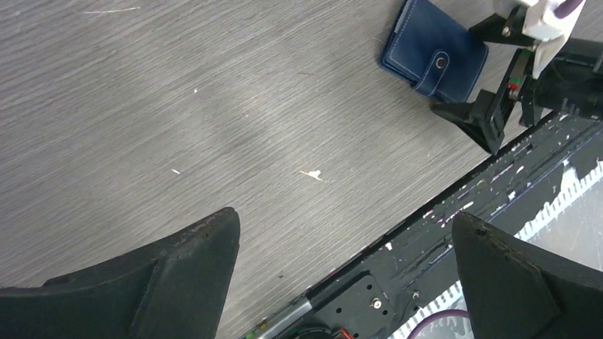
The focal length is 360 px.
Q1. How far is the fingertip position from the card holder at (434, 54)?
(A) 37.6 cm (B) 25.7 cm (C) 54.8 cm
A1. (B)

